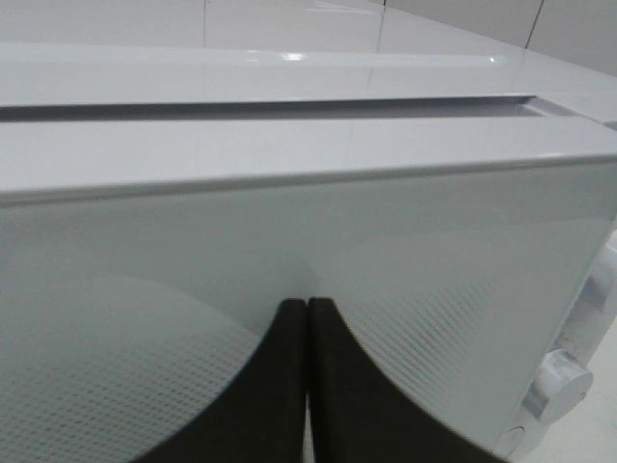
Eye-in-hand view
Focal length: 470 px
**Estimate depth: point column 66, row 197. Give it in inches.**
About 3.4 inches.

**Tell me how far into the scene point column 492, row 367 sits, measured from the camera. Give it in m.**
About 0.175 metres.

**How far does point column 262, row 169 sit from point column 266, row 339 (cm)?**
About 3.5 centimetres.

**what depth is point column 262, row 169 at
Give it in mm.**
About 101 millimetres.

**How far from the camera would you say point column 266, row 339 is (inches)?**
About 3.7 inches.

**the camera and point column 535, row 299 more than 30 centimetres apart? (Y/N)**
N.

